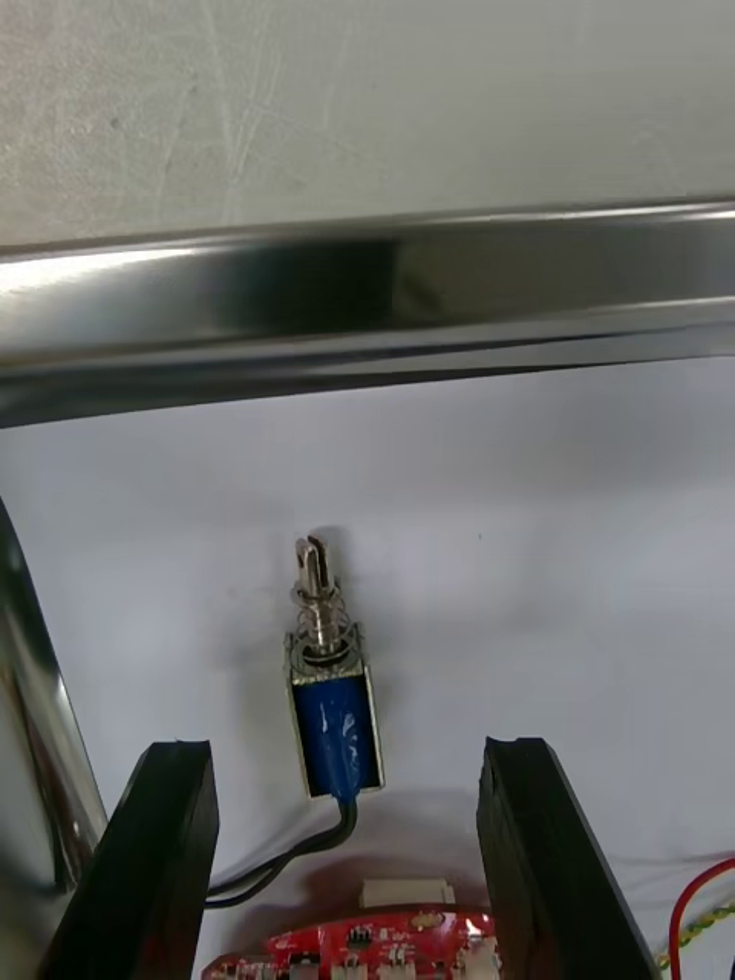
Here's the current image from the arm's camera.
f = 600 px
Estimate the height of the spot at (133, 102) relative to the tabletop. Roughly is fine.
about 0 cm
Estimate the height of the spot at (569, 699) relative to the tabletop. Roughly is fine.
about 0 cm
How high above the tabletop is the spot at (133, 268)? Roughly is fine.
about 3 cm
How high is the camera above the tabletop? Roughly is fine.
about 10 cm
